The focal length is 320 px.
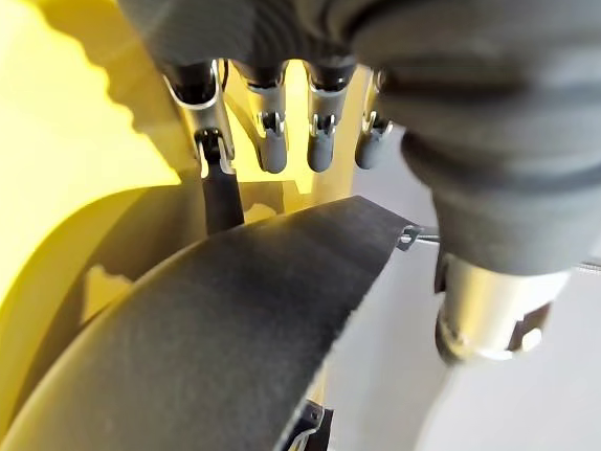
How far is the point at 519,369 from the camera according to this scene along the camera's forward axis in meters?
0.677

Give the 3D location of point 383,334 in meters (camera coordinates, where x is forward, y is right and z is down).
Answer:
(0.754, 0.206, 0.268)

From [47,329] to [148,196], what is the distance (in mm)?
47

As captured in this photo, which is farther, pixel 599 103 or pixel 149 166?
pixel 149 166

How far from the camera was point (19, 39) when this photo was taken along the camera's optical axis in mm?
67

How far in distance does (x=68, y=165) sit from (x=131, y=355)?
0.053 m

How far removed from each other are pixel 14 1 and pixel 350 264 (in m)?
0.088

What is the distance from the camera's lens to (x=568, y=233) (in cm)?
5.4

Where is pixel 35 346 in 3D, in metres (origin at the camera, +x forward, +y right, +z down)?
(0.085, -0.071, 0.033)

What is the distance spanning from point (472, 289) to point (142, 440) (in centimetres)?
6.9

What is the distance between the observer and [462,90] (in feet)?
0.168

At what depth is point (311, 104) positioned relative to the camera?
4.83 inches

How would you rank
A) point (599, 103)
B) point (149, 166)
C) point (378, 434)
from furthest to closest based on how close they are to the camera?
point (378, 434) > point (149, 166) > point (599, 103)

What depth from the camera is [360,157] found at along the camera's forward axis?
0.527ft

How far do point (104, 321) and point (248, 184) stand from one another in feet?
0.363

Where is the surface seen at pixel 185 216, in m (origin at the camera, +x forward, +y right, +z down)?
(0.123, -0.044, -0.003)

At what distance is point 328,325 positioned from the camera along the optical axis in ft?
0.213

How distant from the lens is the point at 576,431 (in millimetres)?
674

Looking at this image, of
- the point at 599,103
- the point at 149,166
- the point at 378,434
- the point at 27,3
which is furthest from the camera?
the point at 378,434

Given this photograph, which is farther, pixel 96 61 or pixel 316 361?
pixel 96 61

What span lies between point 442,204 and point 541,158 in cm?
1.8

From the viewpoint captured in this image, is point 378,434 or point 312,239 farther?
point 378,434

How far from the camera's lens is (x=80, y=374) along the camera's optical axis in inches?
2.37
